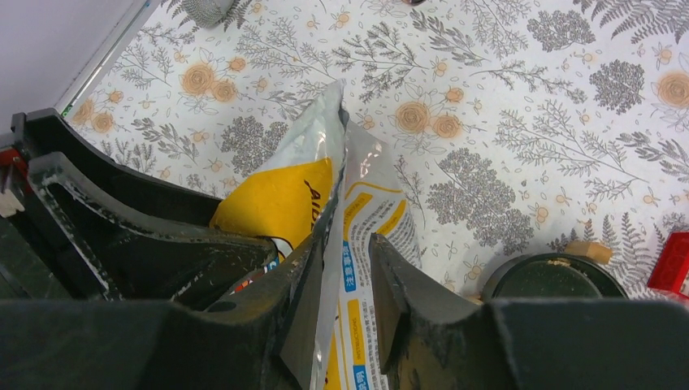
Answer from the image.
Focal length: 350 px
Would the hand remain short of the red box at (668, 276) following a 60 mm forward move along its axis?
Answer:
Yes.
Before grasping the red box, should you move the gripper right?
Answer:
Yes.
